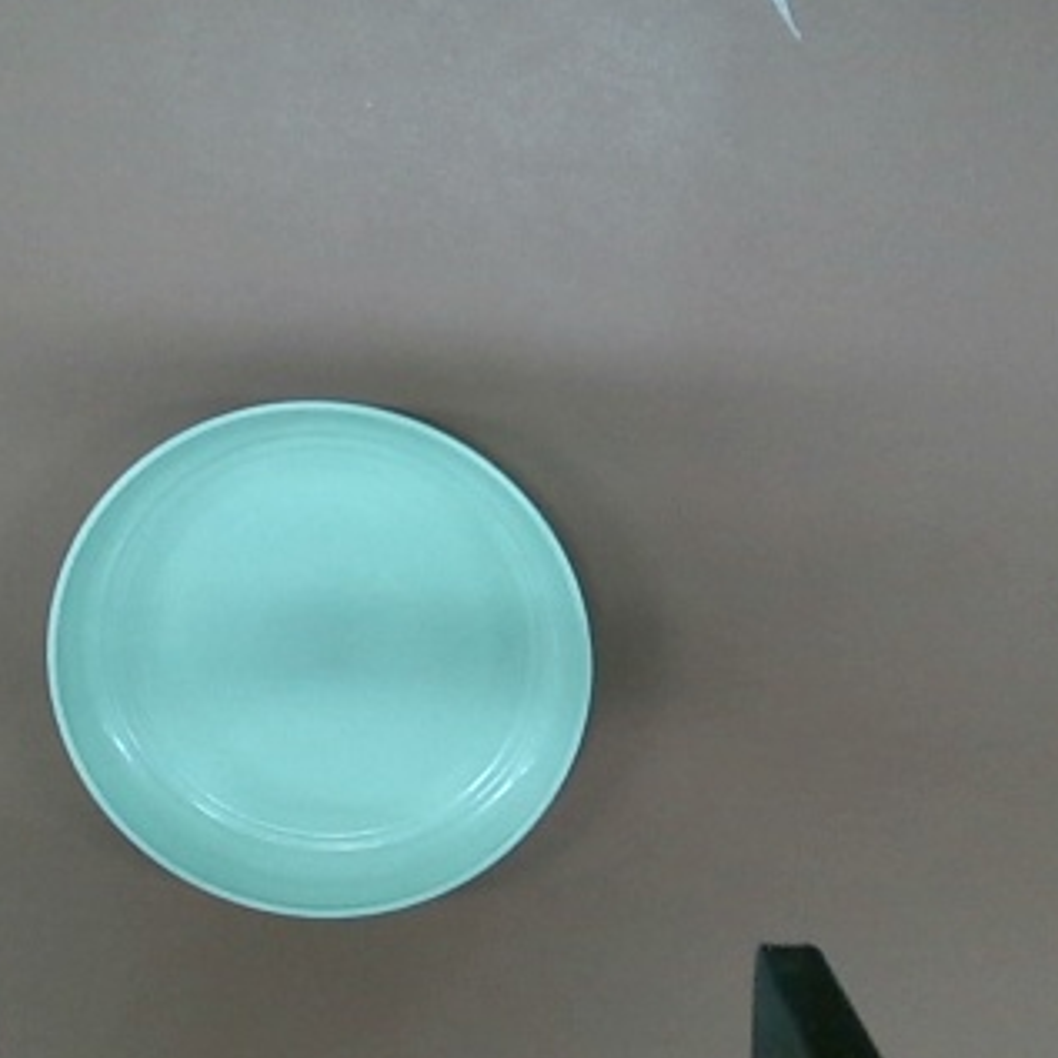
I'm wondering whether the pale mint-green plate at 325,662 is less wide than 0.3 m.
yes
